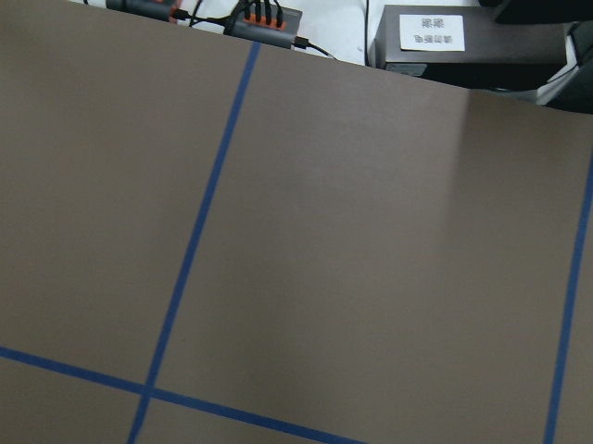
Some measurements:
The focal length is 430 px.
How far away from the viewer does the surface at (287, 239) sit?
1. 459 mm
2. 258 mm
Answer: 1. 459 mm
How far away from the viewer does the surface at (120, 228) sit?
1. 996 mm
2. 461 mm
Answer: 2. 461 mm
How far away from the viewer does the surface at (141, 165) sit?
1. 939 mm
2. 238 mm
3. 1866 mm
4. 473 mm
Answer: 4. 473 mm
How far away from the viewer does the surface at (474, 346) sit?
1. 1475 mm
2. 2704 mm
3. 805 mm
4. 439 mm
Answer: 4. 439 mm
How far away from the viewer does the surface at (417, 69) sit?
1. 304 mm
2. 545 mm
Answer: 2. 545 mm
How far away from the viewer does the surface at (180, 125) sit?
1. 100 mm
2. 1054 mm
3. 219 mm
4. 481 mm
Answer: 4. 481 mm
